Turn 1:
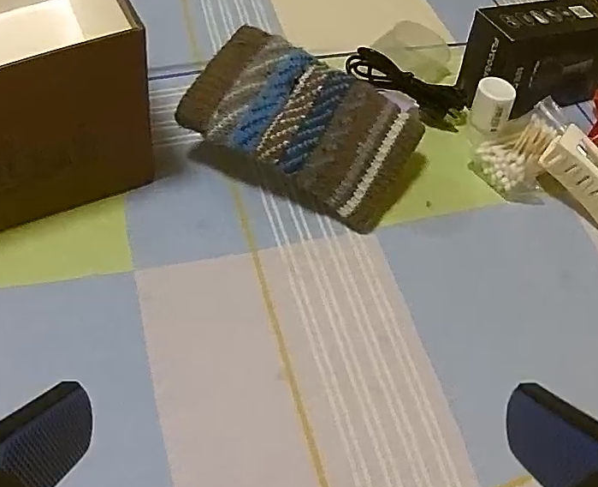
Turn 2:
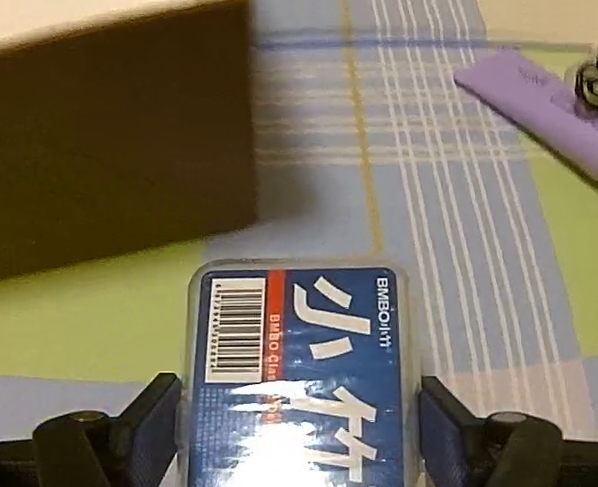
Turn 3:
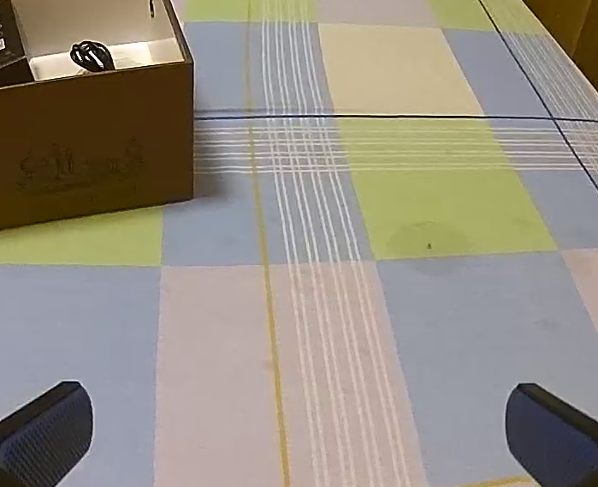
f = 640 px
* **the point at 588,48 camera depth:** 106.6 centimeters
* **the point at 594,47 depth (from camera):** 106.9 centimeters
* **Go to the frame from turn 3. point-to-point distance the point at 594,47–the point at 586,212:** 74.3 centimeters
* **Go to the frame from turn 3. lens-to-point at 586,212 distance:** 49.1 centimeters
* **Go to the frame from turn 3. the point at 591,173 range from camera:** 53.1 centimeters
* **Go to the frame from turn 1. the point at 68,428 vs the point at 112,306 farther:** the point at 112,306
